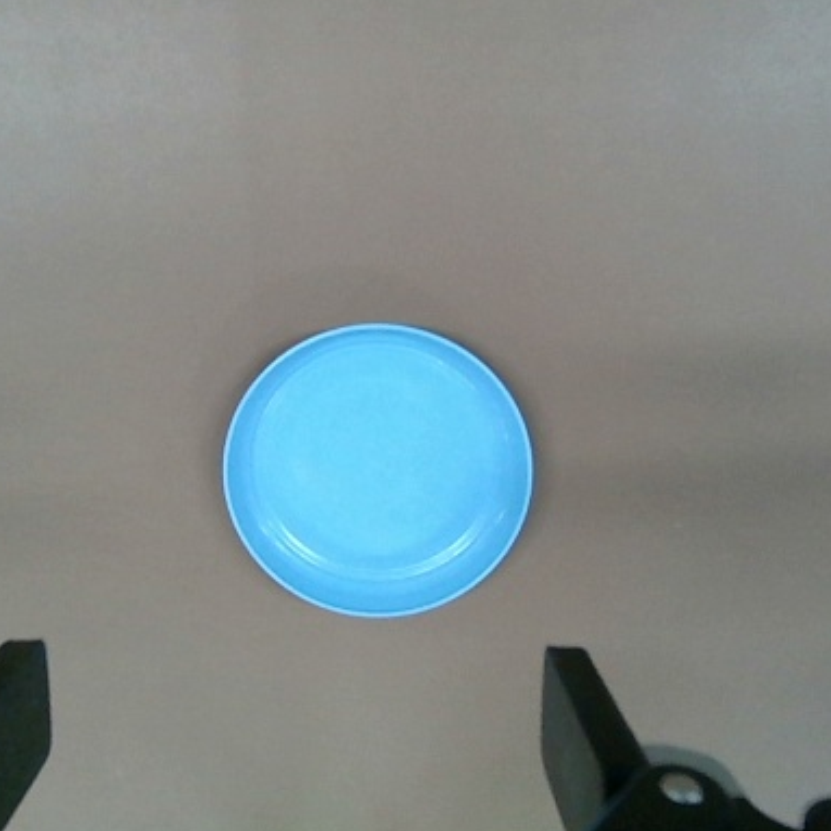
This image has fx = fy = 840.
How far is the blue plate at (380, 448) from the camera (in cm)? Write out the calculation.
True size ≈ 19.7 cm
Edges: (224, 469), (530, 469)
Apparent size = 530 − 224 = 306 px
Depth = focal length × true size ÷ apparent size = 840 × 19.7 ÷ 306 = 54.1 cm
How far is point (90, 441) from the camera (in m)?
0.564
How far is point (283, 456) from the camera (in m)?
0.552
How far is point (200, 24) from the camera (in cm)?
50.8
